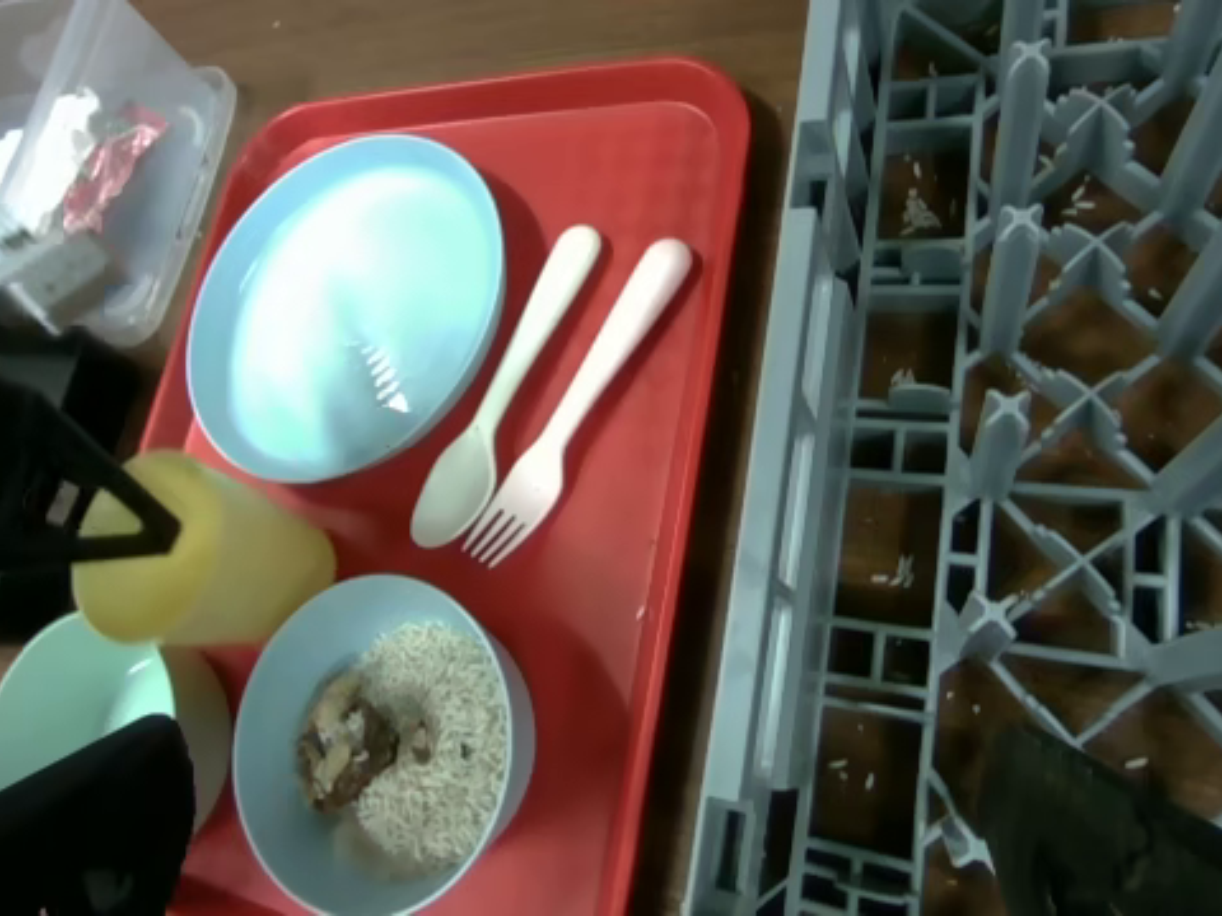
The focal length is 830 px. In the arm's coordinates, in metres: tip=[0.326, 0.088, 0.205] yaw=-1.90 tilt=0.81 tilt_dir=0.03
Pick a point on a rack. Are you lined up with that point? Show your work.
Rack: at (1205, 382)
Spot straight below the gripper: (756, 744)
Offset right in the image: about 0.137 m
Offset up in the image: about 0.109 m
Image right, in the arm's axes = (cos(yaw), sin(yaw)) = (cos(-1.90), sin(-1.90)) = (-0.323, -0.946)
Image up, in the arm's axes = (-sin(yaw), cos(yaw)) = (0.946, -0.323)
Move = offset right * image right + offset up * image up = 0.137 * (-0.323, -0.946) + 0.109 * (0.946, -0.323) = (0.059, -0.165) m
New position = tip + move = (0.326, 0.088) + (0.059, -0.165) = (0.385, -0.077) m
Distance to move = sqrt(0.059^2 + (-0.165)^2) = 0.175 m
Lined up (within 0.02 m)? 0.175 >= 0.02, so no
